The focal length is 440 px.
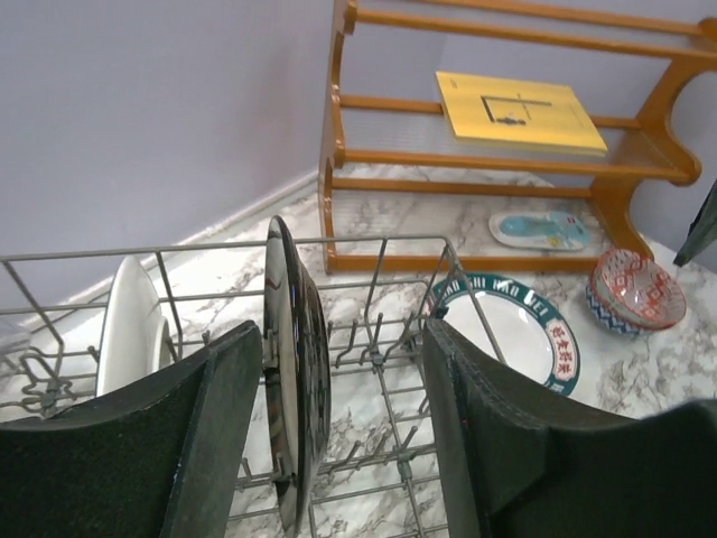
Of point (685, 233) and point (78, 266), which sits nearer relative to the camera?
point (78, 266)

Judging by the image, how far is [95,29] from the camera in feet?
1.220

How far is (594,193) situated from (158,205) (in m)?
0.693

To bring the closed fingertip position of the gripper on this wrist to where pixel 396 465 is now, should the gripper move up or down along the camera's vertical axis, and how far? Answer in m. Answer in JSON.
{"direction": "down", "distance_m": 0.169}

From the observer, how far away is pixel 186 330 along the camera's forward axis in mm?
499

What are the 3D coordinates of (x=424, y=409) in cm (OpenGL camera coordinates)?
(6.7, -14.6, -47.6)

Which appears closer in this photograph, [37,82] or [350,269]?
[37,82]

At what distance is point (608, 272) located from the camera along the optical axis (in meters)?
0.598

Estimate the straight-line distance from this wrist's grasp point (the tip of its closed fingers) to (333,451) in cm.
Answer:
32.5

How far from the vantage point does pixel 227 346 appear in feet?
0.371

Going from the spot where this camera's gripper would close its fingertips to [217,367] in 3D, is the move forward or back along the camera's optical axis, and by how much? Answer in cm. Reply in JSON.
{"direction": "back", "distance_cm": 4.7}

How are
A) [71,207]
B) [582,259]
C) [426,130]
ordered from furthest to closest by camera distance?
[582,259], [426,130], [71,207]

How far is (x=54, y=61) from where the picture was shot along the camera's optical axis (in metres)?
0.361

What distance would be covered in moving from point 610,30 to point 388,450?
55.7 centimetres

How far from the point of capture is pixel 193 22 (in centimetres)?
43.5

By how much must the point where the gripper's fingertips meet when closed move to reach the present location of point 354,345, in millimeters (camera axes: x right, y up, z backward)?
(-2, -62, -354)

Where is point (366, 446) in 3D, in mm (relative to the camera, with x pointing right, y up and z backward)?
(4, -173, -441)

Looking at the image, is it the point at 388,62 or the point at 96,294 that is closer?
the point at 96,294

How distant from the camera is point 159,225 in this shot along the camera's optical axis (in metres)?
0.549

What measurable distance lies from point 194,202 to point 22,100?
0.227 meters

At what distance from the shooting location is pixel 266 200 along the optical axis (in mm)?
666

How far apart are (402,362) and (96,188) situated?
0.381 metres

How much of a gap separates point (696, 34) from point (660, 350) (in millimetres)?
410

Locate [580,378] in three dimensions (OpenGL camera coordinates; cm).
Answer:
(26.7, -12.6, -53.3)

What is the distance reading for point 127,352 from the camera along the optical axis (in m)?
0.254

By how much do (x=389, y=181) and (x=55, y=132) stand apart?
449 mm

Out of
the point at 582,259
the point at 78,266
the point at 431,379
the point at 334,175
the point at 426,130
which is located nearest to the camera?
the point at 431,379
